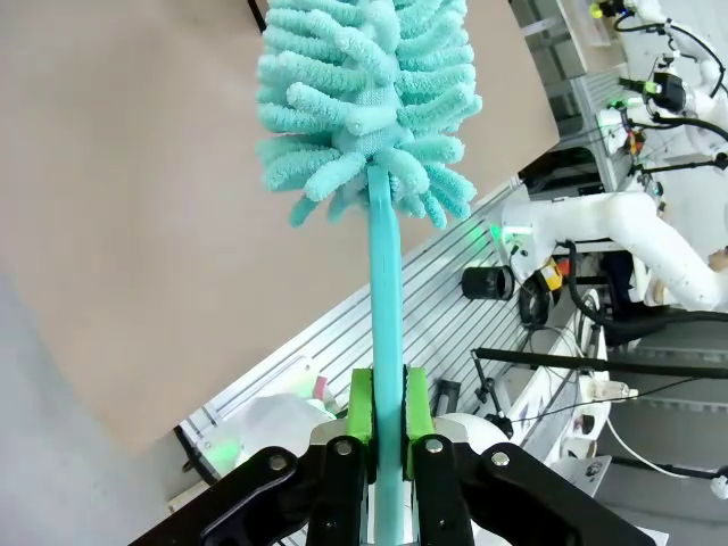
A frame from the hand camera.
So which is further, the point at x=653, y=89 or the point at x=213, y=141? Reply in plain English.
Of the point at x=653, y=89 and the point at x=213, y=141, the more remote from the camera is the point at x=653, y=89.
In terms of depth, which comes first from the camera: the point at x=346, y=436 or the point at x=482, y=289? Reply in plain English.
Between the point at x=482, y=289 and the point at x=346, y=436, the nearer to the camera turns out to be the point at x=346, y=436.
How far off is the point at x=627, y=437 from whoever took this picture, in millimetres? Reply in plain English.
The distance between the lens and the point at x=627, y=437 is 2429 mm.
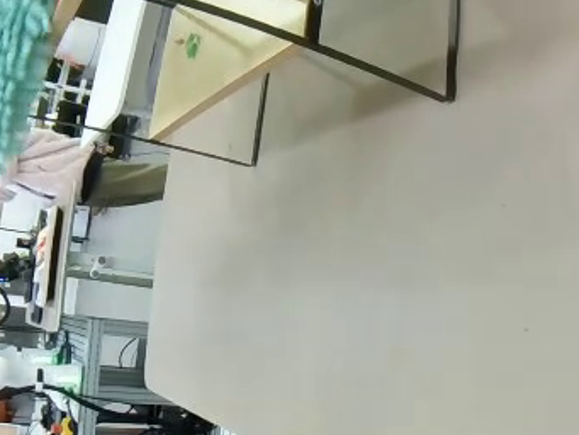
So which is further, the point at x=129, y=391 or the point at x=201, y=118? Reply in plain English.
Of the point at x=129, y=391 and the point at x=201, y=118, the more remote from the camera is the point at x=129, y=391.
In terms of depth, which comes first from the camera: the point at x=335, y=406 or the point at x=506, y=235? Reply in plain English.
Between the point at x=506, y=235 and the point at x=335, y=406, the nearer to the camera turns out to be the point at x=506, y=235.
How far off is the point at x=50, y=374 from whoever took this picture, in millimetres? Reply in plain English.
The distance between the lens and the point at x=50, y=374 is 2317 mm.
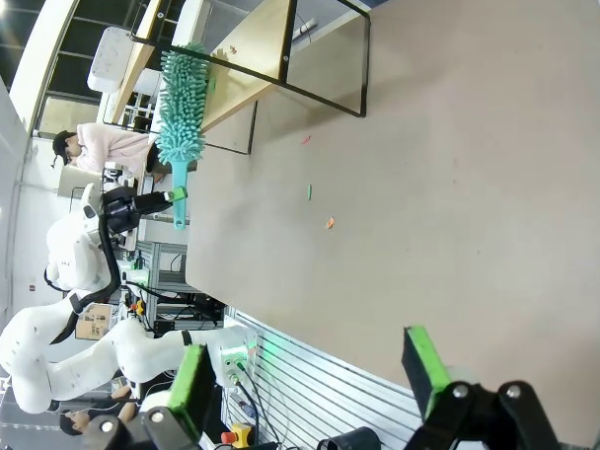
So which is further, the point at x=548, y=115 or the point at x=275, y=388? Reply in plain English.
Of the point at x=548, y=115 and the point at x=275, y=388, the more remote from the camera is the point at x=275, y=388.
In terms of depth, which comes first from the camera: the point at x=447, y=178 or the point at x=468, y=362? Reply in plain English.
Between the point at x=468, y=362 and the point at x=447, y=178, the nearer to the camera turns out to be the point at x=468, y=362.
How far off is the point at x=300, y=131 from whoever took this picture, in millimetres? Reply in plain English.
The distance between the lens and the point at x=300, y=131 is 685 mm.
